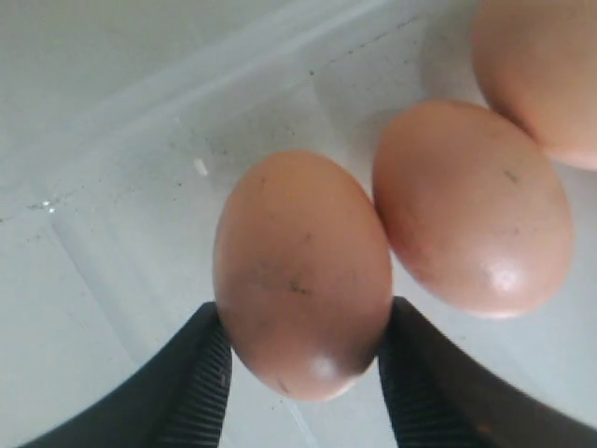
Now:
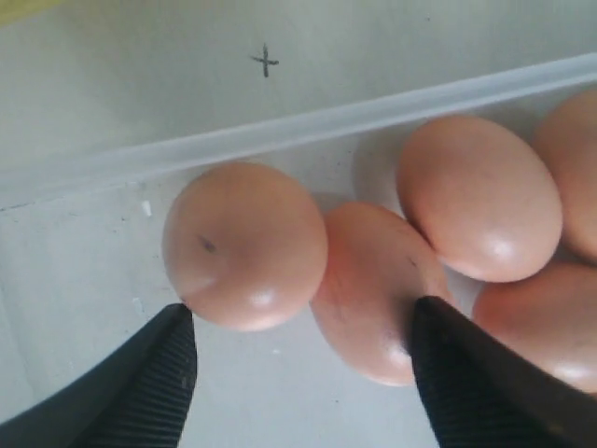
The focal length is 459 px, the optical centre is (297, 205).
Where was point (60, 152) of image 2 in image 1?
[98, 126]
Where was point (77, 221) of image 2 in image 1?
[135, 195]
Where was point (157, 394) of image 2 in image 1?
on the gripper
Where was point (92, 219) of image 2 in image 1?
[149, 190]
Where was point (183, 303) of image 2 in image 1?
on the gripper
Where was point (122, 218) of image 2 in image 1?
[179, 182]
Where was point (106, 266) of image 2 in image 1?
[176, 235]
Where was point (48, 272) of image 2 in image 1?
[121, 253]
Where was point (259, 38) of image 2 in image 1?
out of view
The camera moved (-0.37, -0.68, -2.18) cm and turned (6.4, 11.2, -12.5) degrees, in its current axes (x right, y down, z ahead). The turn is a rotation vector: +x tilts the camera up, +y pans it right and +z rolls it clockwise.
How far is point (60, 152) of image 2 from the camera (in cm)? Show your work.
Same point in image 1: (98, 126)
Lens distortion: small
With the camera's turn undone = (98, 126) rotated by (-6.4, -11.2, 12.5) degrees = (5, 117)
Disparity in x = 5 - 60 = -55 px
Pixels from centre = 5 - 297 = -292 px
Depth = (focal length · move right - pixels from centre · move ahead) / disparity = (459 · (-0.37) - (-292) · (-2.18)) / (-55) = (-169.83 - 636.56) / (-55) = -806.39 / (-55) = 14.7 cm
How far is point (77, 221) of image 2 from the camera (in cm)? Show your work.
Same point in image 1: (135, 195)
Lens distortion: small
With the camera's turn undone = (135, 195) rotated by (-6.4, -11.2, 12.5) degrees = (27, 199)
Disparity in x = 27 - 77 = -50 px
Pixels from centre = 27 - 297 = -270 px
Depth = (focal length · move right - pixels from centre · move ahead) / disparity = (459 · (-0.37) - (-270) · (-2.18)) / (-50) = (-169.83 - 588.6) / (-50) = -758.43 / (-50) = 15.2 cm
